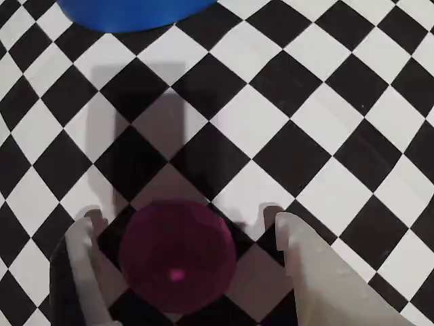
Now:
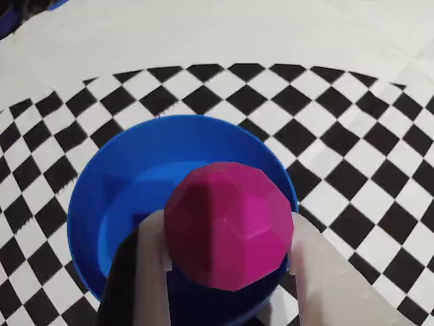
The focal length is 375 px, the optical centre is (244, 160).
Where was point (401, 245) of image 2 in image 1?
out of view
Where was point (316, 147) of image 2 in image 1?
out of view
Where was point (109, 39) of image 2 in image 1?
out of view
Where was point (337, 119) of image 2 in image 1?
out of view
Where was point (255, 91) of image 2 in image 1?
out of view
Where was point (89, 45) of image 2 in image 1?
out of view
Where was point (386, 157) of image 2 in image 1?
out of view
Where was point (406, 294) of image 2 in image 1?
[395, 3]
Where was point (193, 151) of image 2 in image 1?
out of view
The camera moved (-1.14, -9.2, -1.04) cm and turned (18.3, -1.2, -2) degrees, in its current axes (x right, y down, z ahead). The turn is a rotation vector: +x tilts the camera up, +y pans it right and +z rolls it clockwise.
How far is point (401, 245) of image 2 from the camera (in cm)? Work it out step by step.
Match in image 1: out of view, so can't triangulate
Depth by eye ≈ 18.2 cm
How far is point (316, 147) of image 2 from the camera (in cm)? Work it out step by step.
Match in image 1: out of view, so can't triangulate
Depth by eye ≈ 21.4 cm
